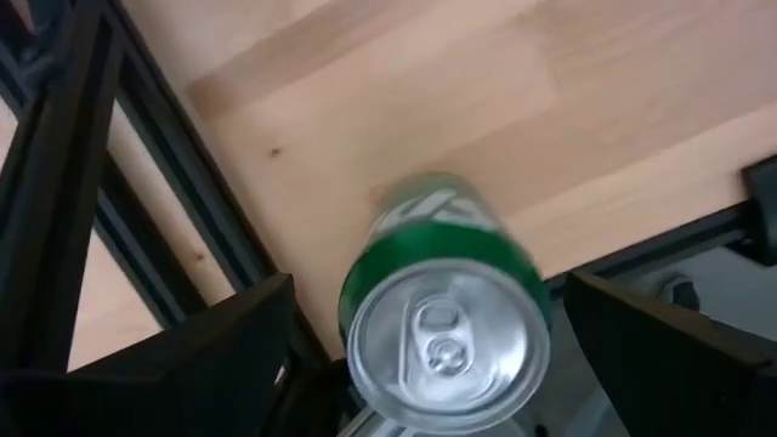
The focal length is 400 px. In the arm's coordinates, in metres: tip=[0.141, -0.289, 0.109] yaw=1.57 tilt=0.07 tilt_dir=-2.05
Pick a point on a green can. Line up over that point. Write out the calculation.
Green can: pixel (443, 346)
Where the gripper would land: (427, 282)
Offset right in the picture ≈ 0.005 m
Offset up in the picture ≈ -0.018 m
Picture right, in the arm's axes = (cos(yaw), sin(yaw)) = (cos(1.57), sin(1.57)) = (0.001, 1.000)
Picture up, in the arm's axes = (-sin(yaw), cos(yaw)) = (-1.000, 0.001)
Move = offset right * picture right + offset up * picture up = 0.005 * (0.001, 1.000) + (-0.018) * (-1.000, 0.001) = (0.018, 0.005) m
Target = tip + move = (0.141, -0.289) + (0.018, 0.005) = (0.159, -0.284) m
Length of the move = sqrt(0.018^2 + 0.005^2) = 0.019 m
Lined up before the move (within 0.02 m)? 0.019 < 0.02, so yes
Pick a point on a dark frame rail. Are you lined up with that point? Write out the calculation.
Dark frame rail: pixel (204, 192)
Where the gripper would land: (427, 282)
Offset right in the picture ≈ -0.121 m
Offset up in the picture ≈ 0.001 m
Picture right, in the arm's axes = (cos(yaw), sin(yaw)) = (cos(1.57), sin(1.57)) = (0.001, 1.000)
Picture up, in the arm's axes = (-sin(yaw), cos(yaw)) = (-1.000, 0.001)
Move = offset right * picture right + offset up * picture up = -0.121 * (0.001, 1.000) + 0.001 * (-1.000, 0.001) = (-0.001, -0.121) m
Target = tip + move = (0.141, -0.289) + (-0.001, -0.121) = (0.140, -0.410) m
Length of the move = sqrt((-0.001)^2 + (-0.121)^2) = 0.121 m
Lined up (within 0.02 m)? 0.121 >= 0.02, so no
